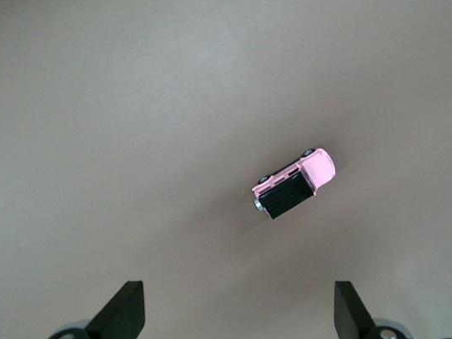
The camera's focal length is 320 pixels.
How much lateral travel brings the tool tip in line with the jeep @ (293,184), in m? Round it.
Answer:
Right: 0.06 m
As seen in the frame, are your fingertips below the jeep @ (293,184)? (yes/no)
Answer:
Yes
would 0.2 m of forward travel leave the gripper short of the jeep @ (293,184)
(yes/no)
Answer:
Yes
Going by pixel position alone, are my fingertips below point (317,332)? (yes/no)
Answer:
No
